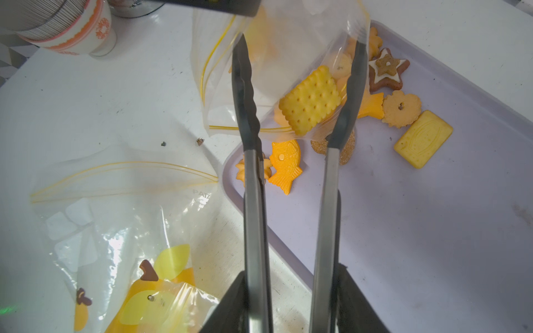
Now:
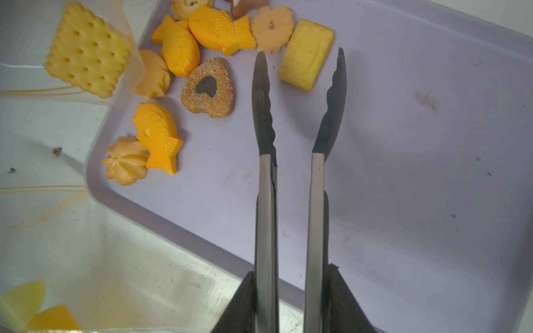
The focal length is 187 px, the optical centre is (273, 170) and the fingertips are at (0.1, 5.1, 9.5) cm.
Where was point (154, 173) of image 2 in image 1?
[272, 188]
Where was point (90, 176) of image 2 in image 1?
[224, 174]
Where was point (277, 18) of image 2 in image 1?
[407, 103]
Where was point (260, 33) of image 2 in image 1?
[389, 109]
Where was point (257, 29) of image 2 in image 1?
[387, 106]
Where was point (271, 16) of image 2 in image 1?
[402, 99]
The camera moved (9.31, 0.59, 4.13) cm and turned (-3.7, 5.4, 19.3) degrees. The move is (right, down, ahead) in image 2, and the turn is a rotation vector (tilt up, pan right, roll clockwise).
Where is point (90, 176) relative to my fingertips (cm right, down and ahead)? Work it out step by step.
In image 1: (224, 174)
Lens distortion: small
With the camera's turn undone = (224, 174) rotated by (3.7, -5.4, -19.3) degrees = (207, 181)
Disparity in x = 207 − 90 = 117 px
Pixels from centre = 207 − 273 = -66 px
Depth = (focal length × move right − pixels from centre × move ahead) ÷ disparity = (187 × 9.31 − (-66) × 4.13) ÷ 117 = (1740.97 − (-272.58)) ÷ 117 = 2013.55 ÷ 117 = 17.2 cm
Right of the camera ≈ -17.0 cm
Down from the camera ≈ 0.5 cm
Offset = (right, down, depth) − fingertips = (-17.0, 0.5, 17.2) − (0.1, 5.1, 9.5) = (-17.1, -4.6, 7.7) cm
Between the fingers? no
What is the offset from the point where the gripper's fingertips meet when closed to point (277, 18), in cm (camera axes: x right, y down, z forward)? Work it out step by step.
In image 1: (407, 103)
Lens distortion: small
With the camera's turn undone = (407, 103) rotated by (3.7, -5.4, -19.3) degrees = (356, 56)
Disparity in x = 356 − 277 = 79 px
Pixels from centre = 356 − 273 = 83 px
Depth = (focal length × move right − pixels from centre × move ahead) ÷ disparity = (187 × 9.31 − 83 × 4.13) ÷ 79 = (1740.97 − 342.79) ÷ 79 = 1398.18 ÷ 79 = 17.7 cm
Right of the camera ≈ 0.3 cm
Down from the camera ≈ -13.5 cm
Offset = (right, down, depth) − fingertips = (0.3, -13.5, 17.7) − (0.1, 5.1, 9.5) = (0.2, -18.6, 8.2) cm
Between the fingers? no
